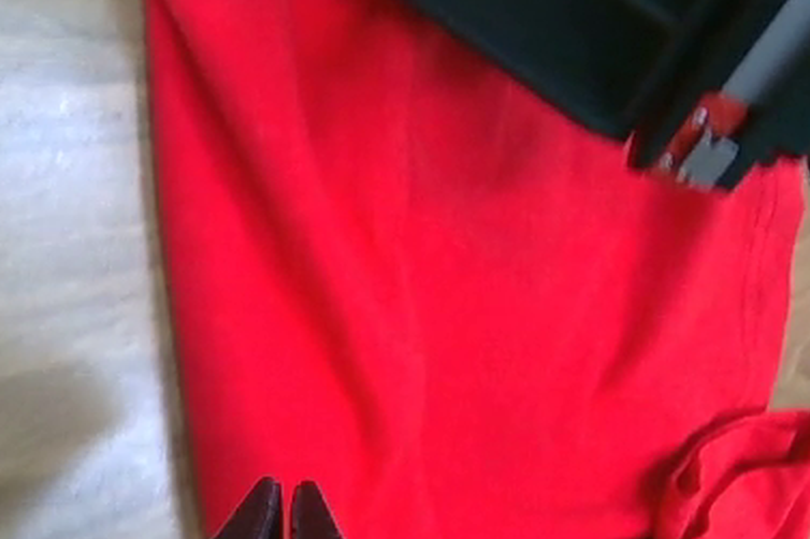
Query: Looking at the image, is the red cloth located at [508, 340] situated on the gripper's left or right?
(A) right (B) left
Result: (A)
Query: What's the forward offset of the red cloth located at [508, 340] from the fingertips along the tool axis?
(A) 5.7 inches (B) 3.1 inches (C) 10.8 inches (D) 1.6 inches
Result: (B)
